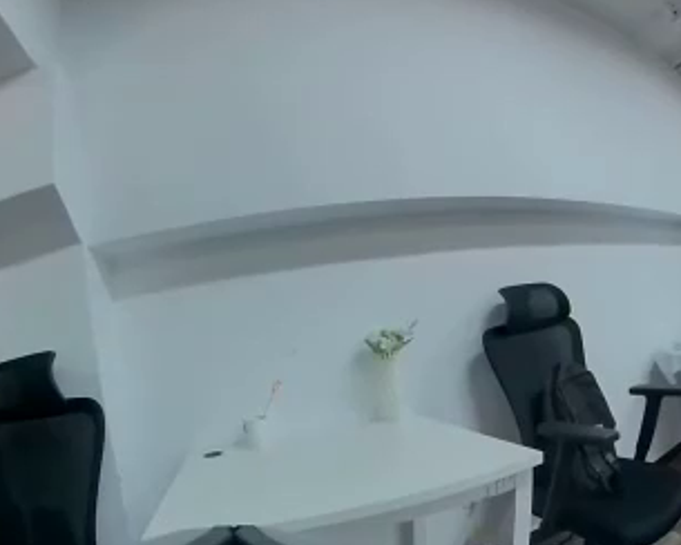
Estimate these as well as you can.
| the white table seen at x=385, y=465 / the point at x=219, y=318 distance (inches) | 28 |
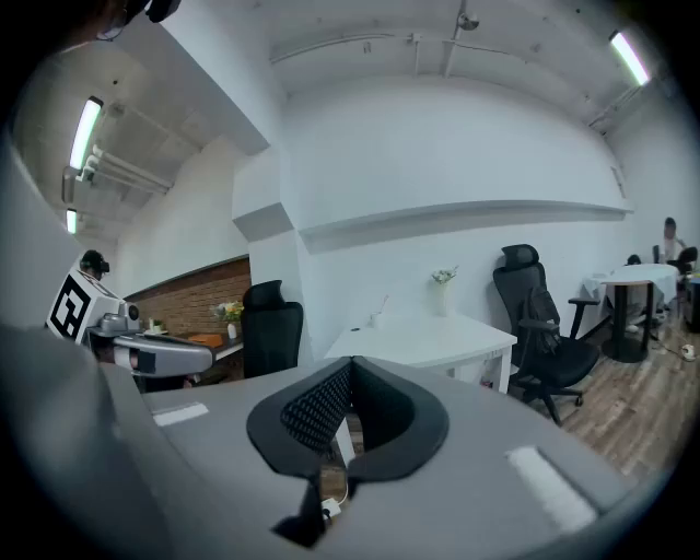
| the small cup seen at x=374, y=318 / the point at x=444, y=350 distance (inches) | 20 |
